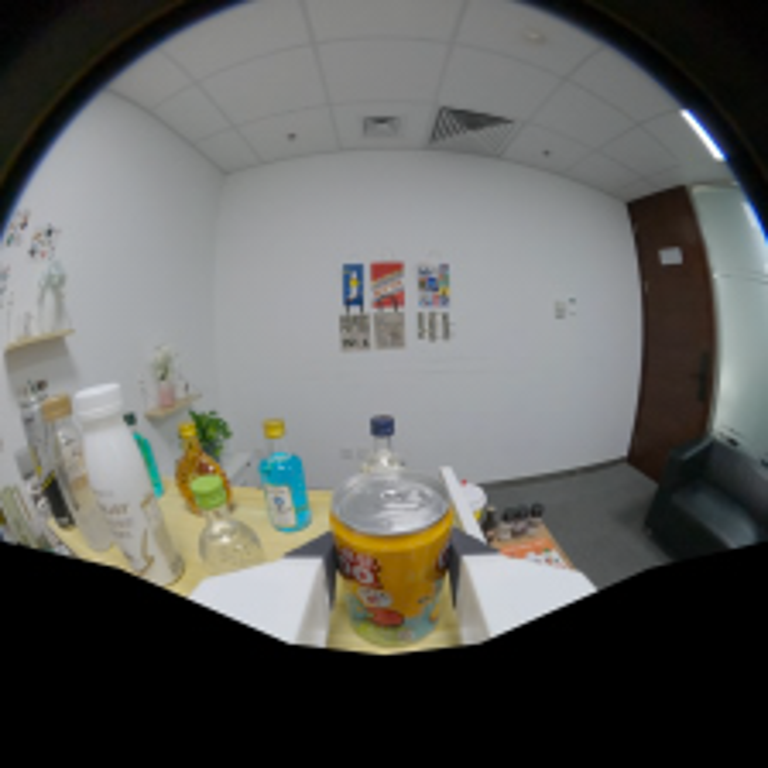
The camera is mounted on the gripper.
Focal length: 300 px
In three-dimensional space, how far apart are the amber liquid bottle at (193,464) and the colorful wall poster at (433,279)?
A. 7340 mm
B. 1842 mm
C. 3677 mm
B
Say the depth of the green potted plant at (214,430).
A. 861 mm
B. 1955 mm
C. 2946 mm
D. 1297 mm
D
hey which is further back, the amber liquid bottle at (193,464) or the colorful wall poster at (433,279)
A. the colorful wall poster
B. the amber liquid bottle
A
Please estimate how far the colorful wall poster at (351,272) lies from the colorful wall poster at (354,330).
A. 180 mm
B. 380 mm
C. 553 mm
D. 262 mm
B
